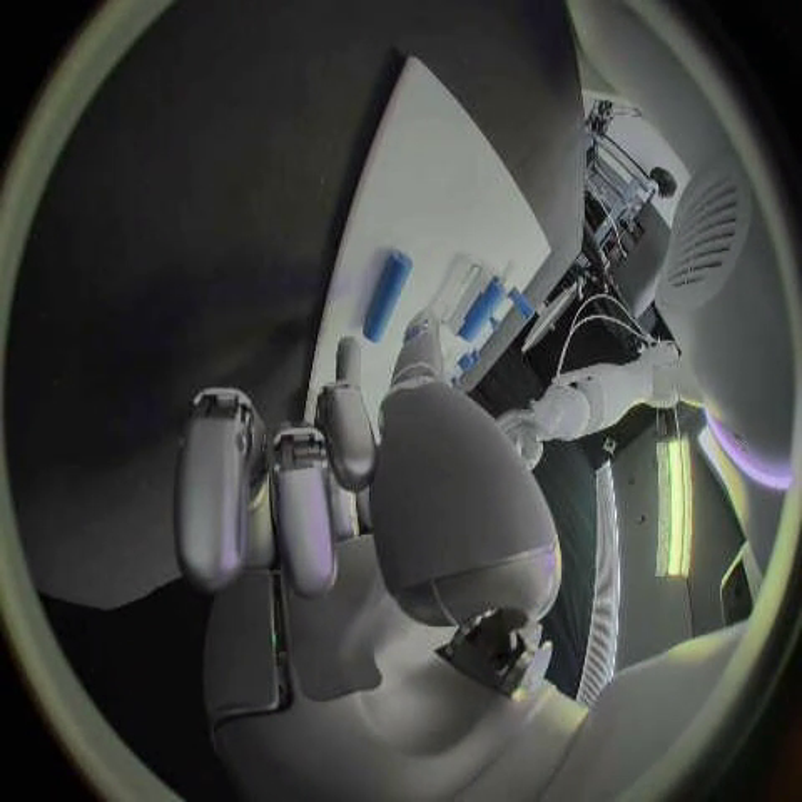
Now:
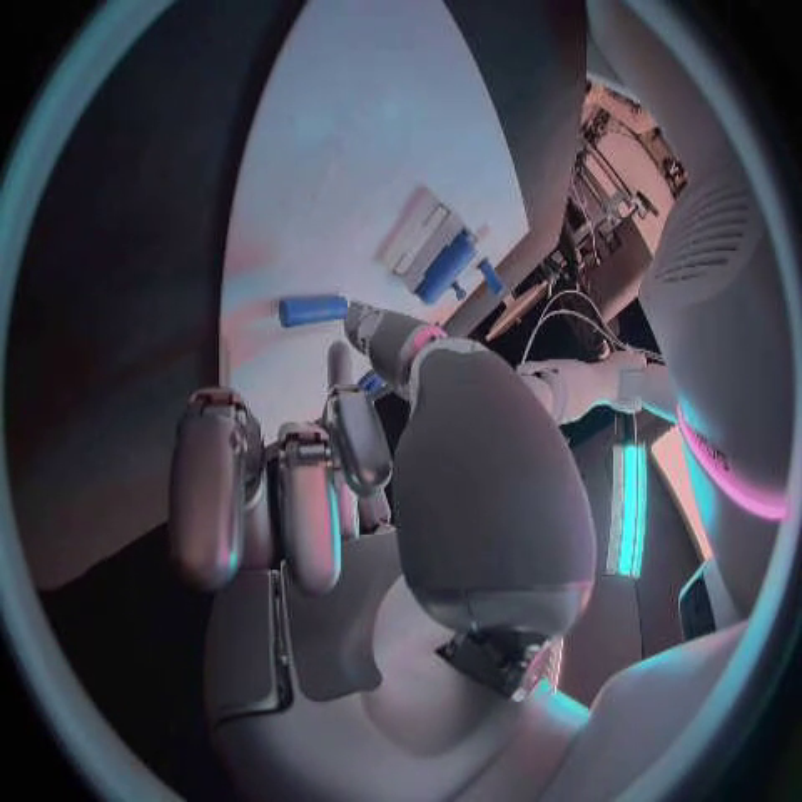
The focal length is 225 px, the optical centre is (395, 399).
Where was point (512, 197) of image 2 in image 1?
[531, 232]
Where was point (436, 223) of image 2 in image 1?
[472, 279]
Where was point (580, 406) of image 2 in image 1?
[617, 409]
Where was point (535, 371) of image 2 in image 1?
[571, 382]
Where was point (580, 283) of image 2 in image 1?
[608, 283]
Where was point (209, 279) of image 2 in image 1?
[305, 348]
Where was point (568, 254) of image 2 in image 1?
[593, 256]
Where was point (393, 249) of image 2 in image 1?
[439, 304]
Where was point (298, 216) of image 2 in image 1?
[371, 296]
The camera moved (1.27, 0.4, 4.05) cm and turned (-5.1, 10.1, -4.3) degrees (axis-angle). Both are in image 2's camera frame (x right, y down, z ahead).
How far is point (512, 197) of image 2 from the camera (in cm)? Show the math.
Match in image 1: (531, 232)
Lens distortion: too large to triangulate
Estimated depth ≈ 18.6 cm
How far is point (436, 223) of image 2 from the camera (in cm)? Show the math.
Match in image 1: (472, 279)
Lens distortion: too large to triangulate
Estimated depth ≈ 13.9 cm
